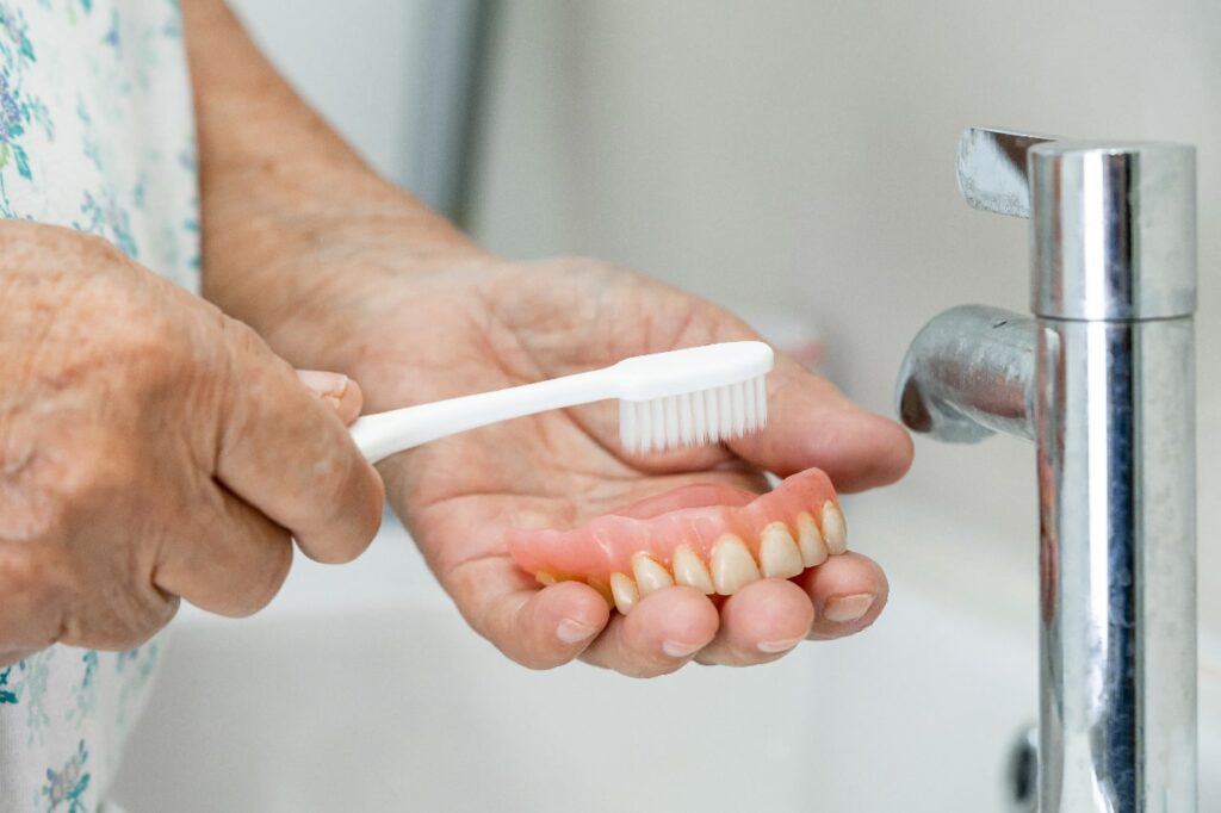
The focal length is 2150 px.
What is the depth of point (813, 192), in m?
0.612
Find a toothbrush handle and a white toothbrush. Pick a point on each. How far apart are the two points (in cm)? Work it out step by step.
Toothbrush handle: at (472, 411), depth ≈ 43.1 cm
White toothbrush: at (638, 386), depth ≈ 44.5 cm
Difference across the image ≈ 3.4 cm
Depth difference = 44.5 - 43.1 = 1.4 cm
Straight-line distance = √(difference across the image² + depth difference²) = √(3.4² + 1.4²) = 3.7 cm
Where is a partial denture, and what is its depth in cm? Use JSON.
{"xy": [693, 542], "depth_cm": 42.8}
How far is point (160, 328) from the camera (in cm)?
35.1
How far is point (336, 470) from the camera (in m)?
0.378
